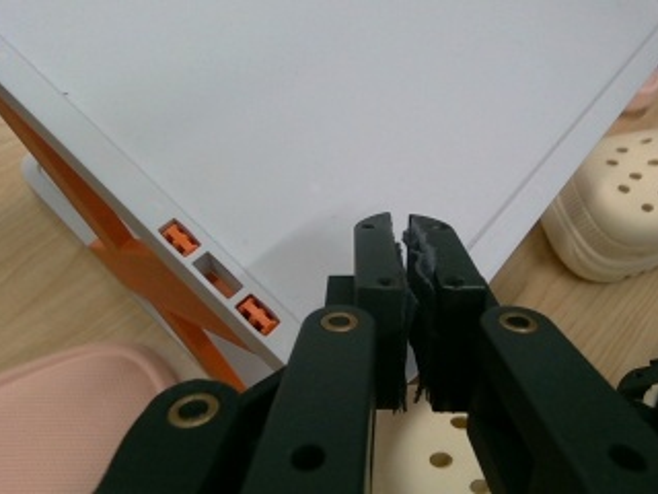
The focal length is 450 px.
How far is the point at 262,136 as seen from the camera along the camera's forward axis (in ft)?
0.418

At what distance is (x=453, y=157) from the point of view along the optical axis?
0.440 feet

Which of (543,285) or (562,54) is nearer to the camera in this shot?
(562,54)

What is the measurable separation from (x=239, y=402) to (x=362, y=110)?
102 mm

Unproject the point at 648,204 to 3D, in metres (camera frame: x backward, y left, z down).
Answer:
(-0.278, -0.209, -0.028)

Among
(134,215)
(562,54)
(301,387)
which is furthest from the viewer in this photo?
(562,54)

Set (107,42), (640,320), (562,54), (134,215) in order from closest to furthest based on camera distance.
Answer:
(134,215), (107,42), (562,54), (640,320)

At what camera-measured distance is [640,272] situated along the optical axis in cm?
33.1

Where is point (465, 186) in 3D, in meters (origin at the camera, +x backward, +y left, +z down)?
(-0.130, -0.040, -0.018)

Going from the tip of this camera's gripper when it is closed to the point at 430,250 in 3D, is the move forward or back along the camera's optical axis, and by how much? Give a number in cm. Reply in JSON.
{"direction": "back", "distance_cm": 2.4}

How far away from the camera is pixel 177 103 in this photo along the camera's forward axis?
0.128 meters

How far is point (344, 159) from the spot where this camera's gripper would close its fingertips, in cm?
3.4

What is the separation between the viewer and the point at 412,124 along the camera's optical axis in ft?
0.453

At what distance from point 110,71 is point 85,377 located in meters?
0.172

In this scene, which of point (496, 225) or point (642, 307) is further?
point (642, 307)

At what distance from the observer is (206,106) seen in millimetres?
129

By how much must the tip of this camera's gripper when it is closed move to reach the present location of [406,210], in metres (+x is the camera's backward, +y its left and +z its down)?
(-0.012, -0.005, -0.012)

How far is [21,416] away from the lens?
23.3cm

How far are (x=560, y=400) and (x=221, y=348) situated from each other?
0.182 m

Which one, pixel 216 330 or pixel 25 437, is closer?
pixel 216 330

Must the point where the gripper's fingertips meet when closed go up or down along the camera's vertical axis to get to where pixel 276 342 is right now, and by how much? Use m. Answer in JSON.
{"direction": "down", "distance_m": 0.019}

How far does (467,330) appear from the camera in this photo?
3.06 inches

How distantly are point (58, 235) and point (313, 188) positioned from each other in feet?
0.759

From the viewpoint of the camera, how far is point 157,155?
0.119 meters

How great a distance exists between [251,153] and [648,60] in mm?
163

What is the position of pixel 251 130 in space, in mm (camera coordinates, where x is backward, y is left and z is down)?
(-128, 22, -33)

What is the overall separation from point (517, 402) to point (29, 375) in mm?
253
